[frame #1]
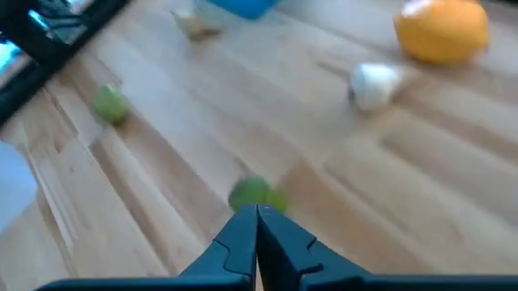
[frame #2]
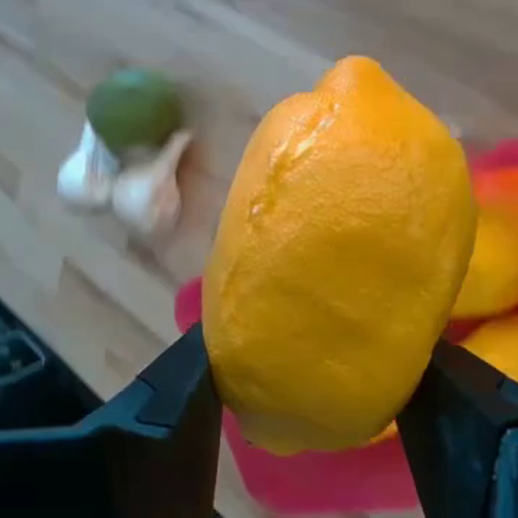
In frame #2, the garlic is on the left.
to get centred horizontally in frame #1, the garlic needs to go left.
